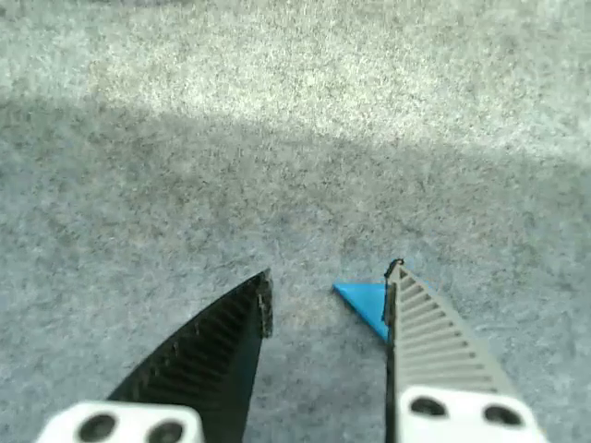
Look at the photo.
- what depth is the flat bright-blue triangle seen at (x=365, y=299) at
1. 14.9 cm 2. 8.8 cm
- 1. 14.9 cm
- How far away from the viewer does point (x=516, y=18) sit?
1. 15.4 cm 2. 4.3 cm 3. 8.2 cm
- 1. 15.4 cm
- What's the z-distance of point (x=250, y=237) from the camera?
1. 15.5 cm 2. 28.0 cm
- 1. 15.5 cm
- Can you estimate how far point (x=250, y=237) is from point (x=142, y=192)?
1. 2.6 cm 2. 4.4 cm 3. 1.6 cm
- 2. 4.4 cm
- So how far away from us is point (x=317, y=149) in this picture?
1. 26.0 cm 2. 15.5 cm 3. 9.3 cm
- 2. 15.5 cm
- I'm wondering how far point (x=165, y=30) is from the flat bright-blue triangle seen at (x=365, y=299).
1. 12.3 cm 2. 8.5 cm
- 1. 12.3 cm
- Guess how far point (x=165, y=30) is from the lens.
1. 15.6 cm 2. 7.8 cm 3. 11.0 cm
- 1. 15.6 cm
- Along the viewing direction, how far away is point (x=142, y=192)?
1. 30.9 cm 2. 21.9 cm 3. 15.6 cm 4. 11.1 cm
- 3. 15.6 cm
